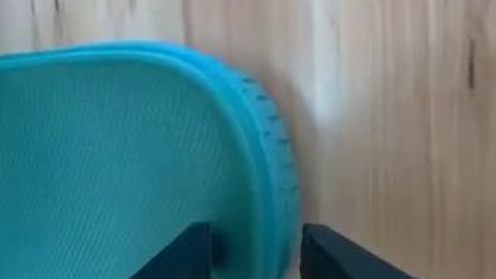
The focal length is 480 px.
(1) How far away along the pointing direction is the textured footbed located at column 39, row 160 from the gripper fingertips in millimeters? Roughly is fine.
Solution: 26 millimetres.
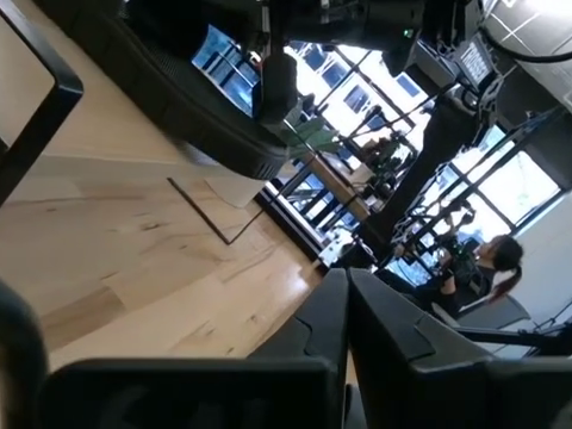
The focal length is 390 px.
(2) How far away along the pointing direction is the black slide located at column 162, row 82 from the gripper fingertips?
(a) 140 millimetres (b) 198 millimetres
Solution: a
